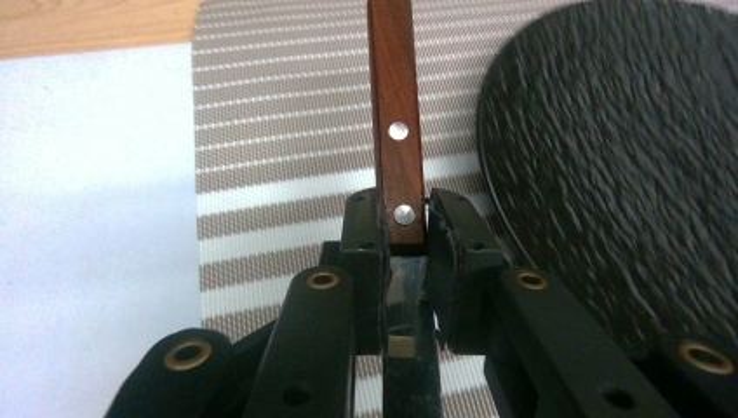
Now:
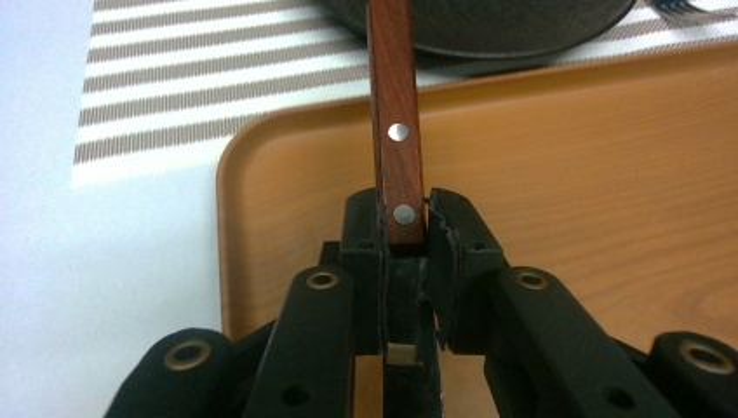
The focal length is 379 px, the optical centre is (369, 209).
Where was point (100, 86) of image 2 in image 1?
hidden
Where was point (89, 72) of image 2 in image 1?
hidden
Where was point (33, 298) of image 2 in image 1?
out of view
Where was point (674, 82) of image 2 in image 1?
out of view
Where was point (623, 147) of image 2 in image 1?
out of view
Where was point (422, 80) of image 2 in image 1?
hidden
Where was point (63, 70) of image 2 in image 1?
hidden
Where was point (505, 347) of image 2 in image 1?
on the gripper
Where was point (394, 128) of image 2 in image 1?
moved
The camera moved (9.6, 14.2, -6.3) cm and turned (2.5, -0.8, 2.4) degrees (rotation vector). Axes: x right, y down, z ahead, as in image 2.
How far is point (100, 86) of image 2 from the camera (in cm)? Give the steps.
Match in image 1: hidden, so can't triangulate
Depth ~ 19.9 cm
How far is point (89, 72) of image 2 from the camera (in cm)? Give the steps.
Match in image 1: hidden, so can't triangulate
Depth ~ 20.4 cm
